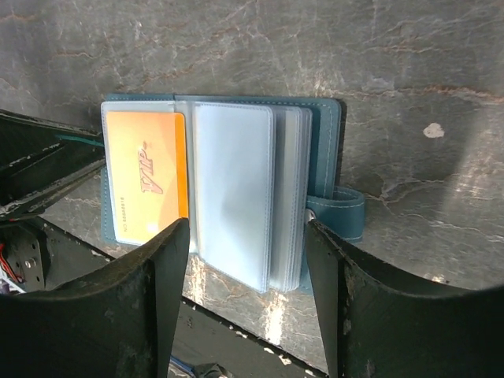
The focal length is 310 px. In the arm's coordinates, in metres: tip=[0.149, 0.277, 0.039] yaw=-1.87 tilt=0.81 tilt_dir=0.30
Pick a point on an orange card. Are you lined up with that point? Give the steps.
Orange card: at (146, 142)
Spot straight below the gripper: (253, 222)
Gap right in the image ≈ -0.078 m
Gap up in the image ≈ 0.037 m
Image right, in the arm's axes = (cos(yaw), sin(yaw)) = (cos(-1.87), sin(-1.87)) = (-0.295, -0.956)
Image up, in the arm's axes = (-sin(yaw), cos(yaw)) = (0.956, -0.295)
Move = gap right · image right + gap up · image up = -0.078 · (-0.295, -0.956) + 0.037 · (0.956, -0.295) = (0.058, 0.064) m
Target = tip + move = (0.149, 0.277) + (0.058, 0.064) = (0.207, 0.341) m
Length of the move = √(0.058² + 0.064²) = 0.086 m
Lined up (within 0.02 m)? 0.086 ≥ 0.02, so no
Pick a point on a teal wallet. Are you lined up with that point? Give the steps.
Teal wallet: at (336, 206)
Spot straight below the gripper: (253, 222)
Gap right in the image ≈ 0.038 m
Gap up in the image ≈ 0.011 m
Image right, in the arm's axes = (cos(yaw), sin(yaw)) = (cos(-1.87), sin(-1.87)) = (-0.295, -0.956)
Image up, in the arm's axes = (-sin(yaw), cos(yaw)) = (0.956, -0.295)
Move = gap right · image right + gap up · image up = 0.038 · (-0.295, -0.956) + 0.011 · (0.956, -0.295) = (-0.001, -0.040) m
Target = tip + move = (0.149, 0.277) + (-0.001, -0.040) = (0.148, 0.237) m
Length of the move = √((-0.001)² + (-0.040)²) = 0.040 m
Lined up (within 0.02 m)? 0.040 ≥ 0.02, so no
